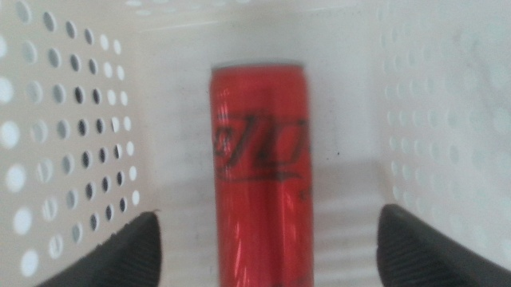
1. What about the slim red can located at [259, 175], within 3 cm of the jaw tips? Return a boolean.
false
